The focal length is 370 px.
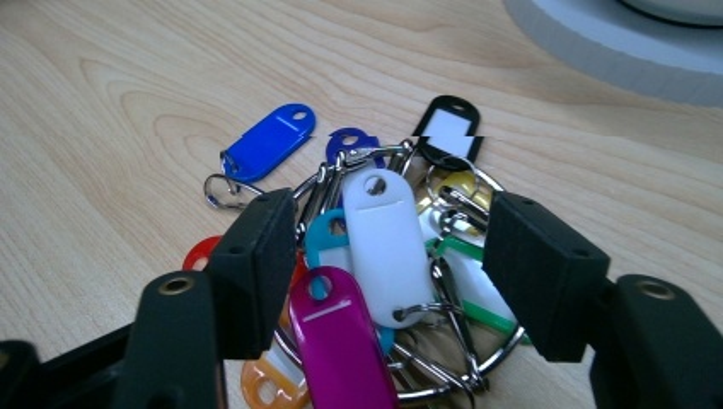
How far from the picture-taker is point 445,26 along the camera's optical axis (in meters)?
0.187

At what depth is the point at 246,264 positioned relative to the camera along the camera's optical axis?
0.213 ft

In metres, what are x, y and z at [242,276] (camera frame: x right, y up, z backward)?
(-0.021, -0.013, -0.066)

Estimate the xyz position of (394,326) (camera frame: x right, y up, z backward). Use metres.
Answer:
(0.009, -0.033, -0.100)

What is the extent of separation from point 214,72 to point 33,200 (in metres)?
0.098

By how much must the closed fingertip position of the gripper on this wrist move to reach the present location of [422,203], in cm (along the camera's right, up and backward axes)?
(1.3, 0.7, -1.8)

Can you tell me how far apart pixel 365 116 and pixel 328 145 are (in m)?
0.023

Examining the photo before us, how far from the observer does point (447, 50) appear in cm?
17.8

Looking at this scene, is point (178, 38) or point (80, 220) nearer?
point (80, 220)

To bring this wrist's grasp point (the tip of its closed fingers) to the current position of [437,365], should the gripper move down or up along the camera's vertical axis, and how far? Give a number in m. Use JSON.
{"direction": "down", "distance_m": 0.040}

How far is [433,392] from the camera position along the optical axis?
3.96 inches

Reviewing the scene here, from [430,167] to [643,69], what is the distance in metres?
0.097

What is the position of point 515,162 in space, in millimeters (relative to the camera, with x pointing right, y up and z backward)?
(60, 16, -142)

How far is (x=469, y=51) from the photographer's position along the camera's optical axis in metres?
0.176

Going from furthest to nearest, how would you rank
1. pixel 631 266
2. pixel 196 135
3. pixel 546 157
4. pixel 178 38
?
1. pixel 178 38
2. pixel 196 135
3. pixel 546 157
4. pixel 631 266

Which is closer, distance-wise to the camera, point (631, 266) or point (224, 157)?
point (631, 266)

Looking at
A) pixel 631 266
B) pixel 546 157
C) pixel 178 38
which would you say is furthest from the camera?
pixel 178 38

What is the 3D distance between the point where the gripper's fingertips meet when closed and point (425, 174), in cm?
3.1

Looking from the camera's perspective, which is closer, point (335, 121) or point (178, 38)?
point (335, 121)

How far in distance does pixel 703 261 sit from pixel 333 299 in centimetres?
11.7

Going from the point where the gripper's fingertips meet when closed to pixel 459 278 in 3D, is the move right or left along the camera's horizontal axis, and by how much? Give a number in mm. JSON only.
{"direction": "right", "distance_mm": 22}

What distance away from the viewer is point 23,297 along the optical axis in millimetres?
135

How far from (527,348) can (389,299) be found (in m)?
0.045

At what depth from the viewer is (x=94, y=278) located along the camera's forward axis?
0.136 metres

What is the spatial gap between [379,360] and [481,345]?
1.37 inches

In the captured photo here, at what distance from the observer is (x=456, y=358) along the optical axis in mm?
108

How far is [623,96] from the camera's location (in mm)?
153
